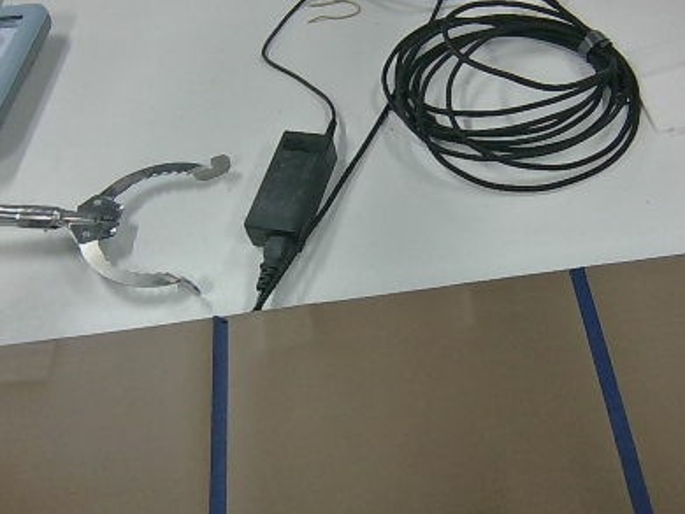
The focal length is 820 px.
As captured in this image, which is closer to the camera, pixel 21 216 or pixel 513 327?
pixel 513 327

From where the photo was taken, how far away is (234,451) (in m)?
0.49

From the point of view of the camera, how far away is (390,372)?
0.51 m

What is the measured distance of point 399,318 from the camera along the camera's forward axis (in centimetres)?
52.6

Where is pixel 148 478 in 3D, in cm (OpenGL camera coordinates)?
(-11.5, -13.2, -49.5)

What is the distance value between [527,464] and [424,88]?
39.3 cm

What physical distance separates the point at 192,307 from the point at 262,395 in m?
0.16

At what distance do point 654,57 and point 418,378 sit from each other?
41.2cm

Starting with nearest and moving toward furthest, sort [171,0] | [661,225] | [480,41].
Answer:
[661,225] → [480,41] → [171,0]

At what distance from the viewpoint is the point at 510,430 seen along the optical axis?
0.47m

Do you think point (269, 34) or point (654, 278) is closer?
point (654, 278)

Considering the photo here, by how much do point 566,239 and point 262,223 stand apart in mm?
240

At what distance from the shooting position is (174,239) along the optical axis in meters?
0.70

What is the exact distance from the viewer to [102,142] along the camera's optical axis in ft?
2.58

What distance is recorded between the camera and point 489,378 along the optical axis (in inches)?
19.32

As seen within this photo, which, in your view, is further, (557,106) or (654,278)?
(557,106)

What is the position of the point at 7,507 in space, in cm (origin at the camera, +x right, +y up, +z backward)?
(-20.0, -15.0, -50.1)

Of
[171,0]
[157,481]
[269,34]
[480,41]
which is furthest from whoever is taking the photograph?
[171,0]

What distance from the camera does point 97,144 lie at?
78.5cm

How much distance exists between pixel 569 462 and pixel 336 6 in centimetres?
56.0

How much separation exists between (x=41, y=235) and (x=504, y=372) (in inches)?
17.34

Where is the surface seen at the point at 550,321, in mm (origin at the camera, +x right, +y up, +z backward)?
(130, -41, -504)

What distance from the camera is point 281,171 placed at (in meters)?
0.69
